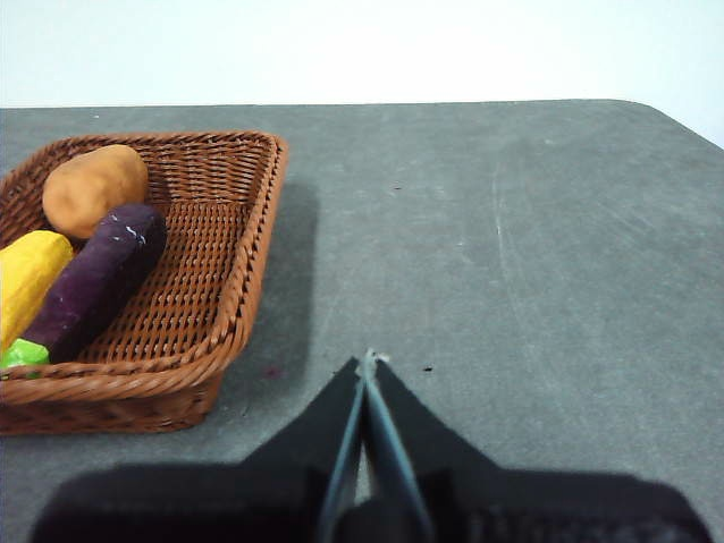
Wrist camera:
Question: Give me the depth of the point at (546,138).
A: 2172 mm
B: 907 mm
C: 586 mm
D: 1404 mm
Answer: C

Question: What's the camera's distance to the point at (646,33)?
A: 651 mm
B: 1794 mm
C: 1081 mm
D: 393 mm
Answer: A

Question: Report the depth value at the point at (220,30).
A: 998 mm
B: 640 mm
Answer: B

